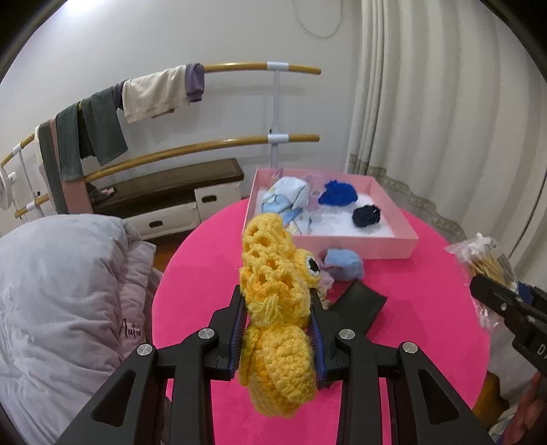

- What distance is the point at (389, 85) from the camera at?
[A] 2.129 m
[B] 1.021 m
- [B]
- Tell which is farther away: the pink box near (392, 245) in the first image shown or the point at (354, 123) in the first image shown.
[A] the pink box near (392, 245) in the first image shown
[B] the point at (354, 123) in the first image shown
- [B]
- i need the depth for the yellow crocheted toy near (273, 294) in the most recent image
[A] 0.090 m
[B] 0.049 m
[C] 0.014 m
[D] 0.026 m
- [A]
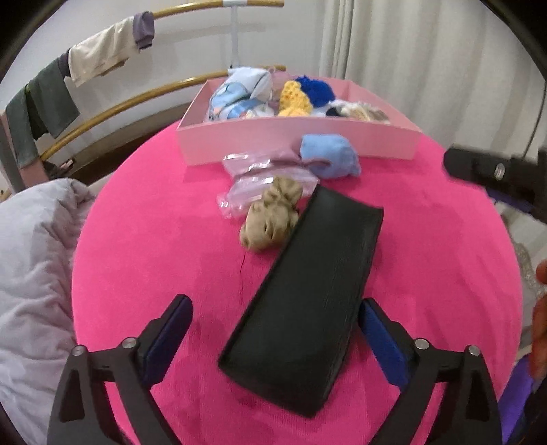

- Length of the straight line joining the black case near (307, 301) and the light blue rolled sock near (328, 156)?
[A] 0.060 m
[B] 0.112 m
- [B]
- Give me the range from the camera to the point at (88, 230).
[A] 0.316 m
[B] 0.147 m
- [B]
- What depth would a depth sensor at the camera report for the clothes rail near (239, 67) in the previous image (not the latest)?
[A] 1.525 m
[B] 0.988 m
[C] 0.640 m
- [B]
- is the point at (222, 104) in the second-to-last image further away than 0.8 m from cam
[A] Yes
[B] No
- [A]
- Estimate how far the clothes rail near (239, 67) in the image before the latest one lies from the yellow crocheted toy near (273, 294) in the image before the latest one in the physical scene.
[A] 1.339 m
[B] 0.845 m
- [A]
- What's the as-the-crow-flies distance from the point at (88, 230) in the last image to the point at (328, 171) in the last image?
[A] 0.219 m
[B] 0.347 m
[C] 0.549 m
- [A]
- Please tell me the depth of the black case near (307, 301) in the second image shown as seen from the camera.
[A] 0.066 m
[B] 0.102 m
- [B]
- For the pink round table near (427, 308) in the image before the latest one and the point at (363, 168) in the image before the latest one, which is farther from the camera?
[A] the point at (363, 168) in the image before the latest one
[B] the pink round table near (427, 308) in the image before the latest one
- [A]
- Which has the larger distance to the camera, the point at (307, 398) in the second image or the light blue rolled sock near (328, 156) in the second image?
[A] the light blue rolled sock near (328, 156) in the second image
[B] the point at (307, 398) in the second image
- [A]
